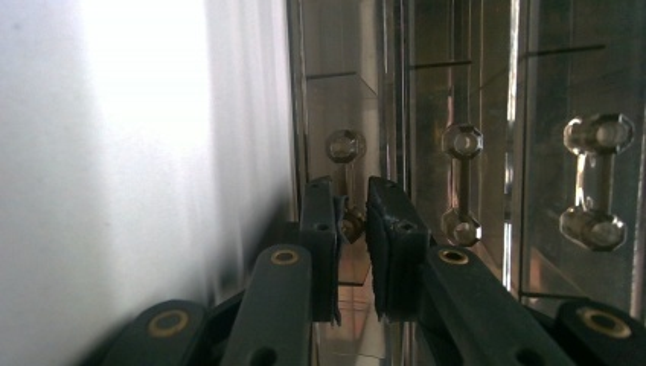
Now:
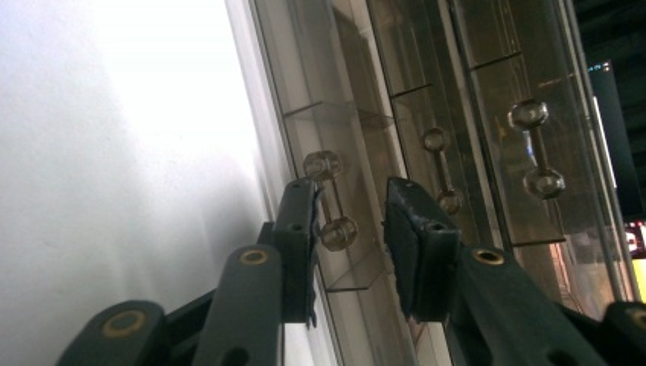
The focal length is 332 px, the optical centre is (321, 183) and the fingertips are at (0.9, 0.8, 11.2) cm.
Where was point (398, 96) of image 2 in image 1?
[418, 69]
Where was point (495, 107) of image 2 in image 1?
[557, 112]
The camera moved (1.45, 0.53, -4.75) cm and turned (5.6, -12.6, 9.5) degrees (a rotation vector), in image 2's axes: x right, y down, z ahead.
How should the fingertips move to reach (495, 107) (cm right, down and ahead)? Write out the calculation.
Same point in image 1: (557, 112)
Lens distortion: small
With the camera's turn undone = (557, 112) rotated by (-5.6, 12.6, -9.5) degrees = (664, 83)
Disparity in x = 664 - 495 = 169 px
Pixels from centre = 664 - 321 = 343 px
Depth = (focal length * move right - pixels from centre * move ahead) / disparity = (332 * 1.45 - 343 * (-4.75)) / 169 = (481.4 - (-1629.25)) / 169 = 2110.65 / 169 = 12.5 cm
Right of the camera = (x - centre x) * depth / focal length = (495 - 321) * 12.5 / 332 = 6.6 cm
Down from the camera = (y - centre y) * depth / focal length = (107 - 183) * 12.5 / 332 = -2.9 cm
Offset = (right, down, depth) - fingertips = (6.6, -2.9, 12.5) - (0.9, 0.8, 11.2) = (5.7, -3.7, 1.3) cm
Would closing now pinch that exact spot? no
